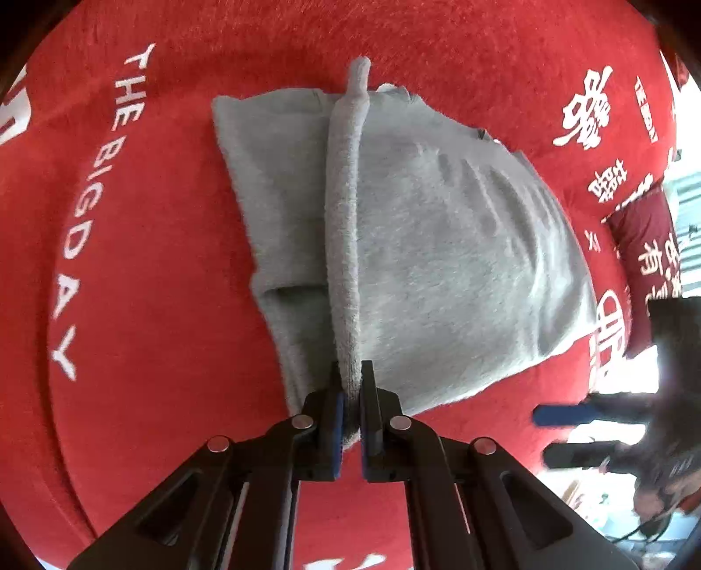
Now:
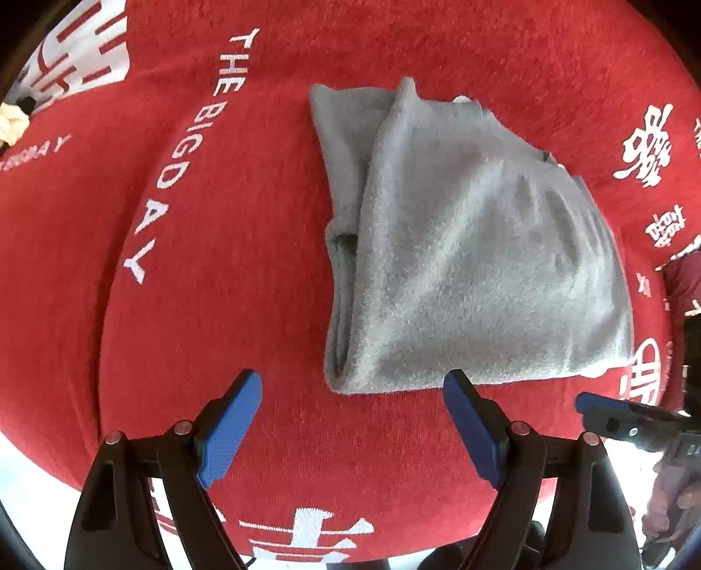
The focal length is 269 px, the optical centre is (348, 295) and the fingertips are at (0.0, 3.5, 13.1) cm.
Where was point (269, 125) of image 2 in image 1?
[170, 156]
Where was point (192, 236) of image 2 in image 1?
[108, 315]
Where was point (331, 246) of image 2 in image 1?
[262, 302]
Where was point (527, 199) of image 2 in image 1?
[473, 184]
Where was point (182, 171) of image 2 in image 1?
[86, 233]
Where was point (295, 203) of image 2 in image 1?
[210, 251]
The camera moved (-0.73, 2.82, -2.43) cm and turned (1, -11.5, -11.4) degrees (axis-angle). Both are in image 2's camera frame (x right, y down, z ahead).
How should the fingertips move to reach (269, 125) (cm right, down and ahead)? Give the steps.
Match in image 1: (170, 156)
Lens distortion: too large to triangulate
Depth ≈ 18.9 cm
Right of the camera ≈ -6.7 cm
Down from the camera ≈ -14.6 cm
Offset = (right, down, depth) - fingertips = (-6.7, -14.6, 18.9) - (0.0, 3.5, 13.1) = (-6.7, -18.1, 5.8) cm
If I closed now, would that point be between the fingertips? no
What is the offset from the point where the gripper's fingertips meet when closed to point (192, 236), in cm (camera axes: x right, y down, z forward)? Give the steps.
Match in image 1: (108, 315)
Lens distortion: noticeable, but triangulation still works here
With the camera's turn undone = (108, 315) rotated by (-1, 11.5, 11.4) degrees = (191, 280)
Parallax in y = 280 - 236 = 44 px
Pixels from centre = 280 - 295 = -15 px
Depth = (focal length × move down - pixels from centre × move ahead) / parallax = (269 × 2.82 - (-15) × (-2.43)) / 44 = (758.58 - 36.45) / 44 = 722.13 / 44 = 16.4 cm
Right of the camera ≈ -11.1 cm
Down from the camera ≈ -4.2 cm
Offset = (right, down, depth) - fingertips = (-11.1, -4.2, 16.4) - (0.0, 3.5, 13.1) = (-11.1, -7.7, 3.3) cm
If I closed now, would that point be between the fingertips? no
